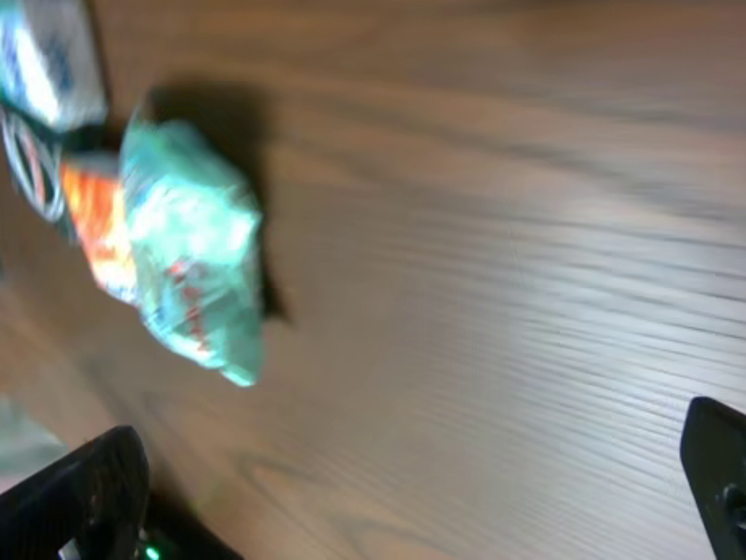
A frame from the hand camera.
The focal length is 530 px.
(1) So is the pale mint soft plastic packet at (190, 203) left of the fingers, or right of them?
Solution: left
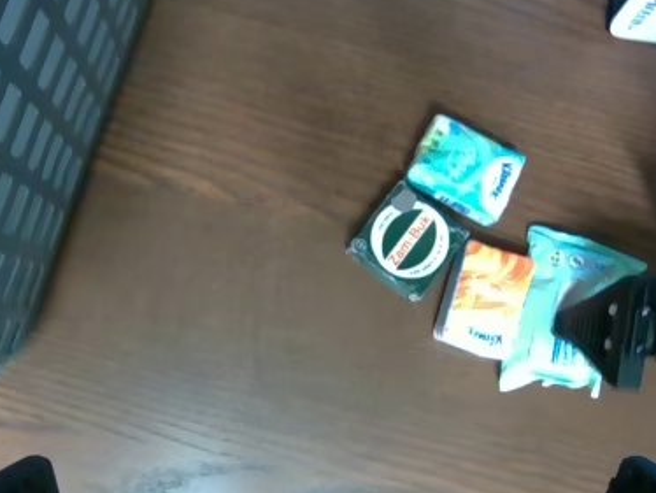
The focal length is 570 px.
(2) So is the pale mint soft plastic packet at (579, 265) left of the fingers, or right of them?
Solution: right
